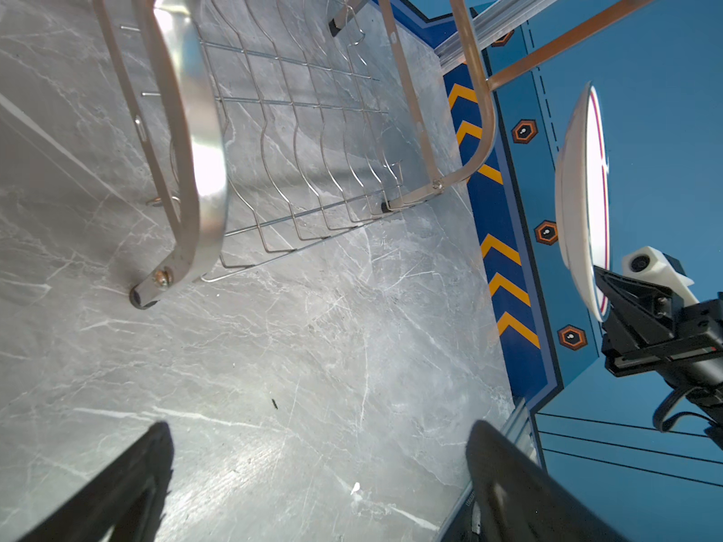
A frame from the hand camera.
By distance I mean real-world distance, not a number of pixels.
> Point (105, 267) and point (309, 435): distance?
About 20.8 cm
> Depth of point (541, 175) from the viewer?
About 65.0 cm
> Depth estimate for point (160, 346), please.
About 19.0 cm
> Would point (301, 373) be more than 61 cm from the camera in this shot? Yes or no?
No
> Check: point (309, 435) nearer than 20 cm to camera? Yes or no?
No
> point (558, 32) further than 120 cm from cam
Yes or no?
No
> Figure out whether point (230, 415) or point (105, 267) is nearer the camera.
Point (105, 267)
